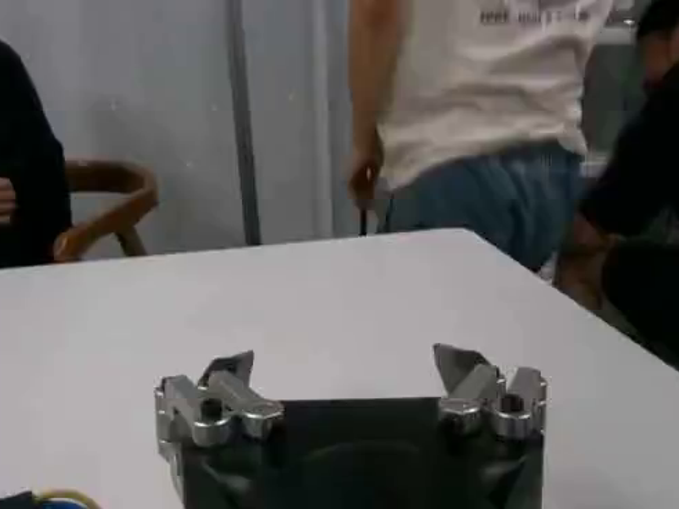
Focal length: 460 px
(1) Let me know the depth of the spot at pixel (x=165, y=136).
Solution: approx. 172.3 cm
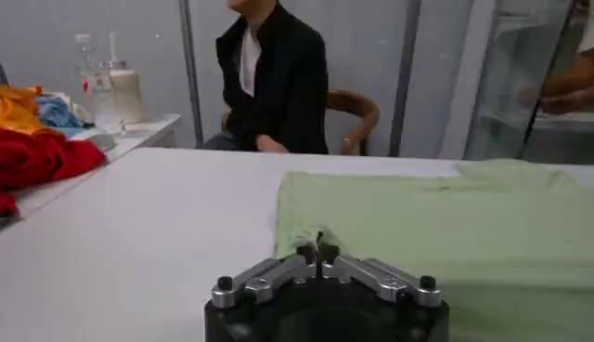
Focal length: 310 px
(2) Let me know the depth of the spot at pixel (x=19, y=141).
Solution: approx. 51.5 cm
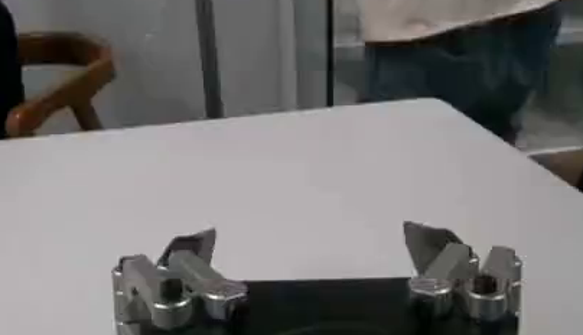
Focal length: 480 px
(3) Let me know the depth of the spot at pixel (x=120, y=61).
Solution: approx. 177.7 cm
